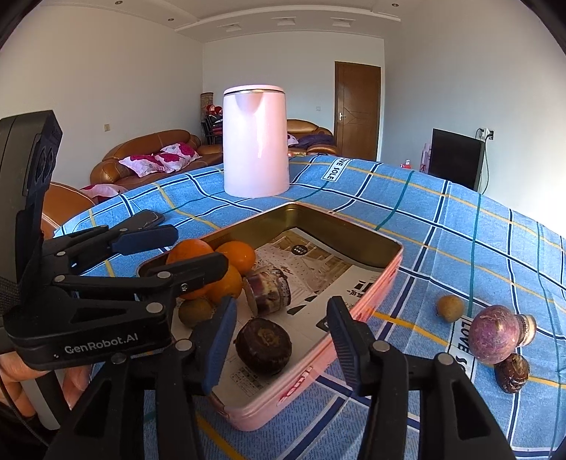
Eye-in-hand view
* **camera depth of the blue checked cloth located at (444, 224) (cm):** 31
* **camera depth of the spot at pixel (245, 288) (cm):** 18
* **the spot at pixel (462, 281) camera distance (cm):** 20
* **the dark round fruit located at (263, 345) z distance from camera (cm):** 13
* **which farther the spot at pixel (333, 102) or the spot at pixel (172, 167):** spot at pixel (333, 102)
